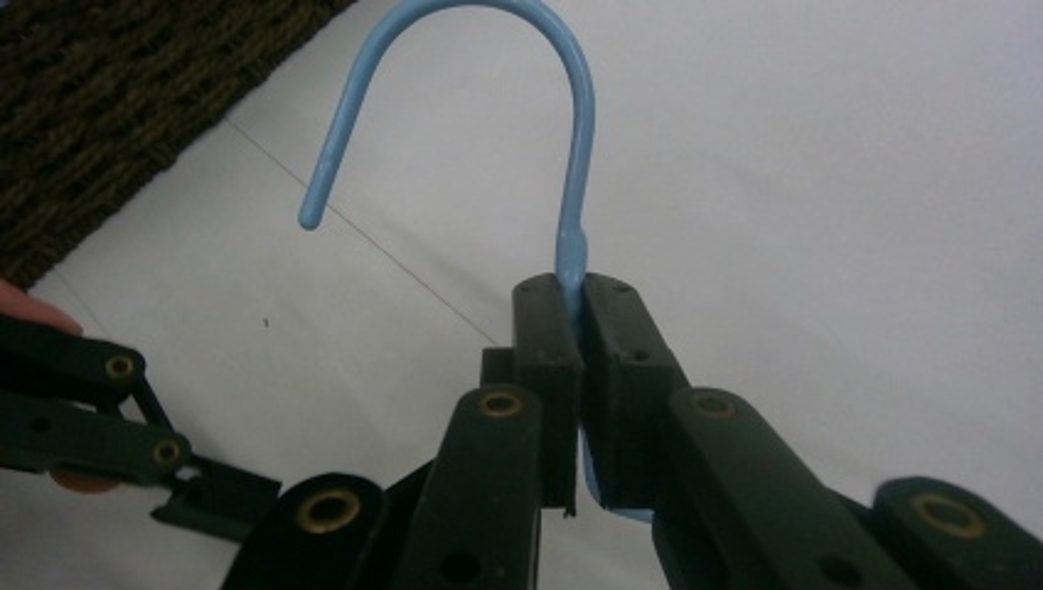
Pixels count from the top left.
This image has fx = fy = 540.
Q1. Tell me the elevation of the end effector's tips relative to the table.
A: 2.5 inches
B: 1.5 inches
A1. A

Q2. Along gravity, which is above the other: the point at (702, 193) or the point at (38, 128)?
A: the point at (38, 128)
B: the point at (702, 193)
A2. A

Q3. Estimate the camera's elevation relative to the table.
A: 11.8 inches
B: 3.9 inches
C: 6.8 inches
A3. C

